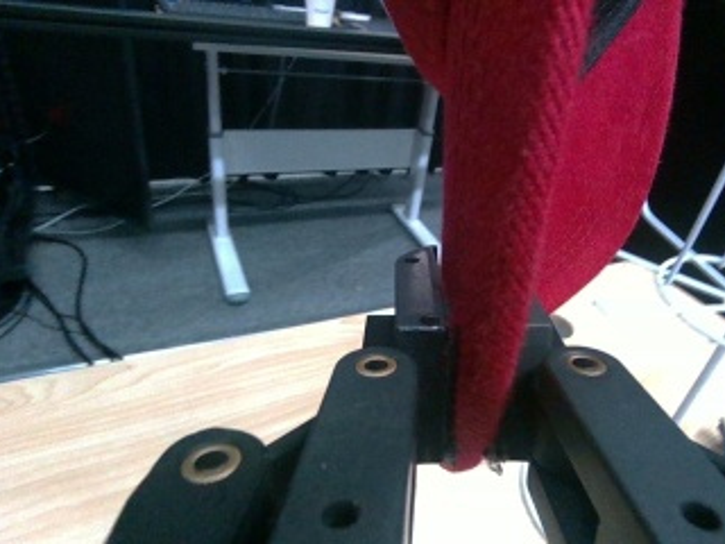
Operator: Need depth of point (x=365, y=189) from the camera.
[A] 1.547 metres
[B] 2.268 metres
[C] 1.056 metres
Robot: B
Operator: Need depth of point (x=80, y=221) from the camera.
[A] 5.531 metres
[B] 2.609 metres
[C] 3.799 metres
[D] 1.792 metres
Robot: D
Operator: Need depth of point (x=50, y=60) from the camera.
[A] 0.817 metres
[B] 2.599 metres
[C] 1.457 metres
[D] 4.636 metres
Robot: C
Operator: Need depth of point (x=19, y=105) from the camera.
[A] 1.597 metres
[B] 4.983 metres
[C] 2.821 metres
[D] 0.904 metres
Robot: A
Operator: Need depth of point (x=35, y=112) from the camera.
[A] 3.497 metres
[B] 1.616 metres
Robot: B
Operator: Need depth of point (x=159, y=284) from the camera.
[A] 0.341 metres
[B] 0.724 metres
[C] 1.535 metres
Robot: C
